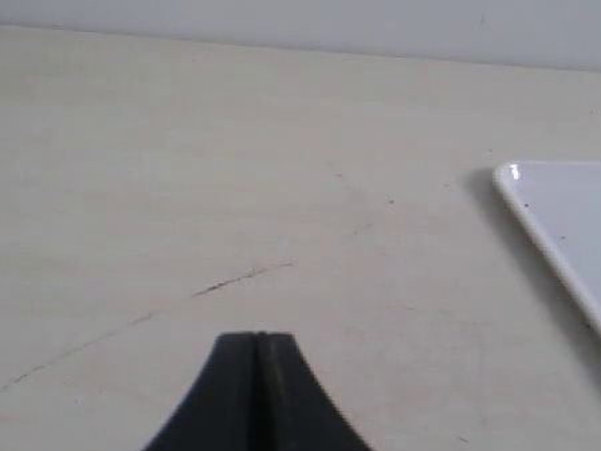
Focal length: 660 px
Prompt: Depth reading at the thin dark scratch located at (230, 278), in centimetres?
Response: 38.4

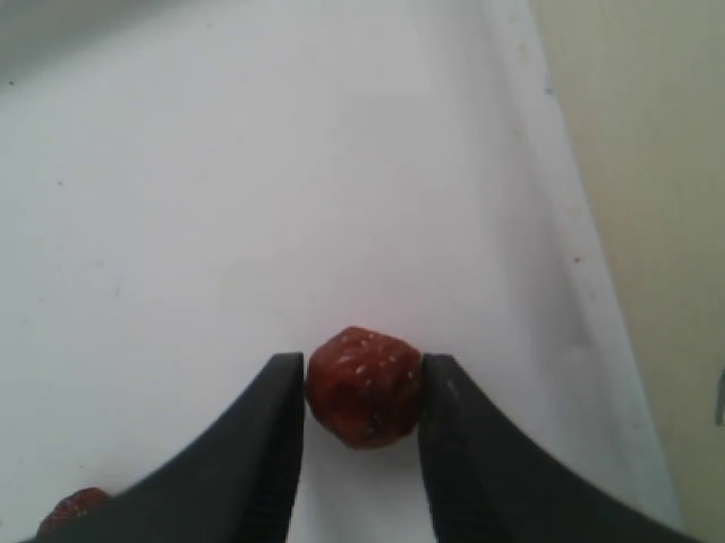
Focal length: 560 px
Prompt: Depth reading at the tray floor located at (284, 170), in centimetres?
Response: 12.5

